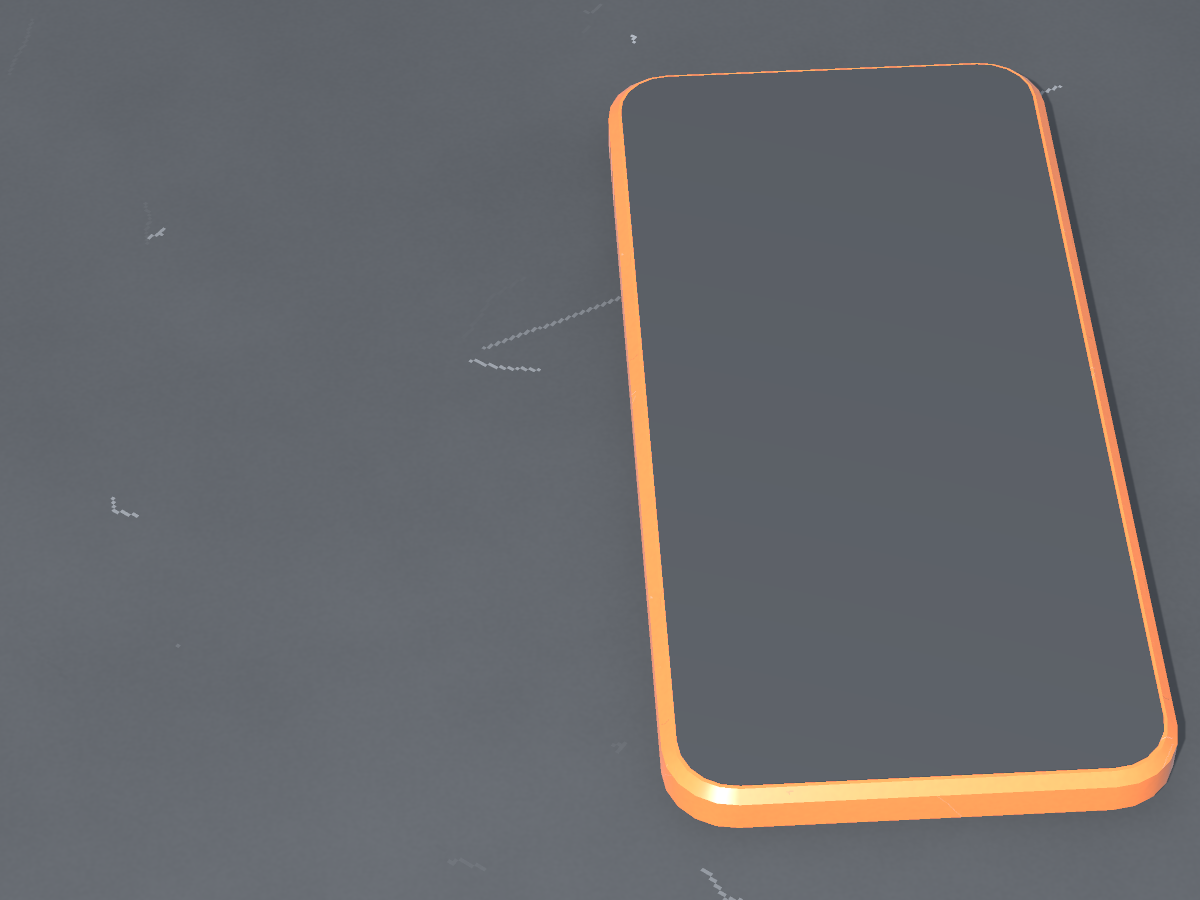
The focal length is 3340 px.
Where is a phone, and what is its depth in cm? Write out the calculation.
Pixel: (875, 455)
Edge pixels: (635, 463), (1112, 424)
Span in pixels = √((1112 − 635)² + (463 − 424)²) = 479 px
Real span ≈ 6.8 cm
Depth = focal length × real span ÷ span in pixels = 3340 × 6.8 ÷ 479 = 47.4 cm
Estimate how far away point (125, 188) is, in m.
0.518
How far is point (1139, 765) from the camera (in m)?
0.434
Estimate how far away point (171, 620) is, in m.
0.461
